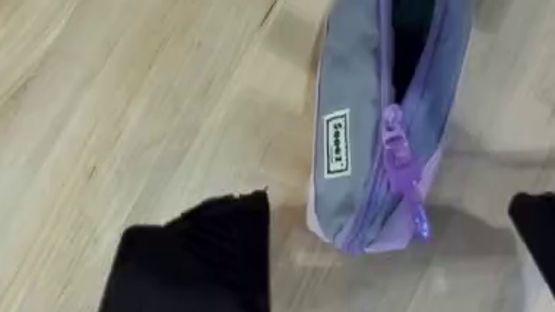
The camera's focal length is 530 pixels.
Along the camera's viewing axis, point (x=205, y=121) is 384 millimetres out.
Point (x=456, y=118) lies at roughly 369 millimetres from the camera.
The depth of point (x=339, y=215) is 308 millimetres.
